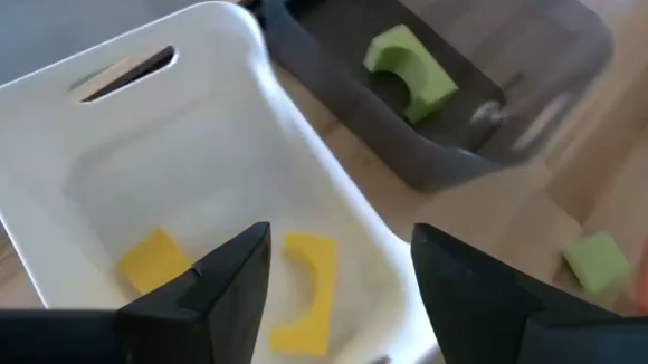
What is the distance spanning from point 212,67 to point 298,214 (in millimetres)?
108

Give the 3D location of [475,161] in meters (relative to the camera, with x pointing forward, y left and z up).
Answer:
(0.186, -0.077, 0.011)

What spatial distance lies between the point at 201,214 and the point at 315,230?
0.073m

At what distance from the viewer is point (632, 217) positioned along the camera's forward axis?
283 millimetres

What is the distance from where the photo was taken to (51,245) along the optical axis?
0.168 m

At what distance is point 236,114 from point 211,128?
20mm

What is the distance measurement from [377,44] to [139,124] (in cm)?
16.9

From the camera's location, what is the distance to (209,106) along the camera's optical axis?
0.249 meters

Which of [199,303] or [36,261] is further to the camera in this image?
[36,261]

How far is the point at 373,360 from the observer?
168 millimetres

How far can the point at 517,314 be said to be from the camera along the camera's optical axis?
0.063m

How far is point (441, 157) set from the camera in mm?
203

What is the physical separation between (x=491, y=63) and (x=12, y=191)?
336mm

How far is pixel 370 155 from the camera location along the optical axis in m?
0.263

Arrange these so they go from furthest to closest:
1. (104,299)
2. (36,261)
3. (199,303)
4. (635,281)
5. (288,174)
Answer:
(635,281) → (288,174) → (104,299) → (36,261) → (199,303)

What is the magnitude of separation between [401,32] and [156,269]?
0.223m

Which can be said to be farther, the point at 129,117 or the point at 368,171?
the point at 368,171

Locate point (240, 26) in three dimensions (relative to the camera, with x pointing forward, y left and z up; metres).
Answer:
(0.192, 0.045, 0.084)

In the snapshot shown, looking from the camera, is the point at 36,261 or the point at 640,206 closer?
the point at 36,261

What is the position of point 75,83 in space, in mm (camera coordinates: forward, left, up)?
(174, 124, 49)

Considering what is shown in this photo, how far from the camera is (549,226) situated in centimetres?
26.9

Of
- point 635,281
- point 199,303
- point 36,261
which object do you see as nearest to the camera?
point 199,303

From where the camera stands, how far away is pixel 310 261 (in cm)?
21.0
